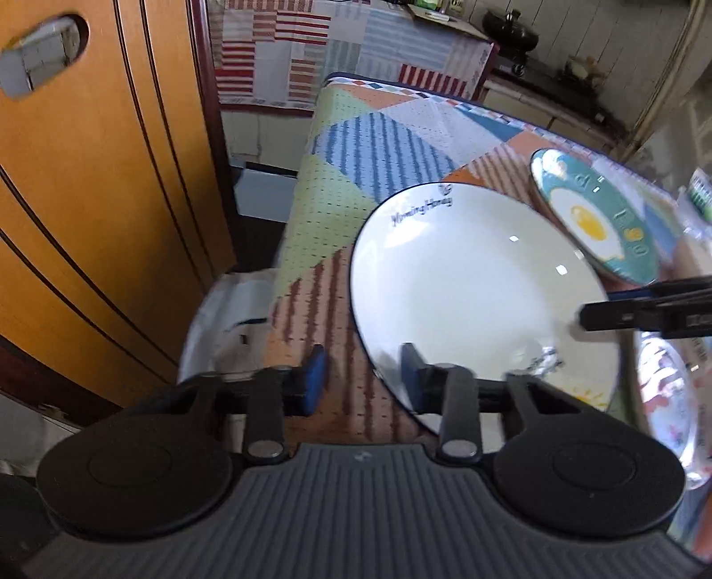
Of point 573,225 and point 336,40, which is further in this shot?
point 336,40

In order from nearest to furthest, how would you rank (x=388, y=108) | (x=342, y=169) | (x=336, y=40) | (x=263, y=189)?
(x=342, y=169) → (x=388, y=108) → (x=336, y=40) → (x=263, y=189)

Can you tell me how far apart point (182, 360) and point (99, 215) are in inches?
9.94

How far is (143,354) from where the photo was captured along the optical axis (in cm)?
30.1

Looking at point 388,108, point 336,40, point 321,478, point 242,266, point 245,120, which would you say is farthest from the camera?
point 245,120

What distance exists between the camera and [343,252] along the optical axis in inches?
8.88

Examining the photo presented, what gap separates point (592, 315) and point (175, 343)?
453mm

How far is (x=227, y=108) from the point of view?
1.103 m

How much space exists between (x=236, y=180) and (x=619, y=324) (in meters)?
1.425

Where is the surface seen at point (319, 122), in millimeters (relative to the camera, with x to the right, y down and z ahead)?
(-43, -163, 327)

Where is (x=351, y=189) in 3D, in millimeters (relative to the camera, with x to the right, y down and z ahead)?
(-6, -69, 266)

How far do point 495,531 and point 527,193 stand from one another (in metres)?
0.352

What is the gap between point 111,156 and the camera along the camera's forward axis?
8.77 inches

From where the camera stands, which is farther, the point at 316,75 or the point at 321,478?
the point at 316,75

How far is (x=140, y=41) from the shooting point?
0.201m

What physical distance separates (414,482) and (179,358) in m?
0.434

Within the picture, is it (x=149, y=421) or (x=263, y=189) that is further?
(x=263, y=189)

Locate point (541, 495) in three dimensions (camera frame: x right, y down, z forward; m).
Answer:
(0.032, 0.039, 0.042)

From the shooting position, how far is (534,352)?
0.664 ft

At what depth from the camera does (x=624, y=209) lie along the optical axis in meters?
0.326

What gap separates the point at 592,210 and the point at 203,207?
494mm

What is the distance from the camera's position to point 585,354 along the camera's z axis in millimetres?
194

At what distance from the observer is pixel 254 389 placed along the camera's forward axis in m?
0.085
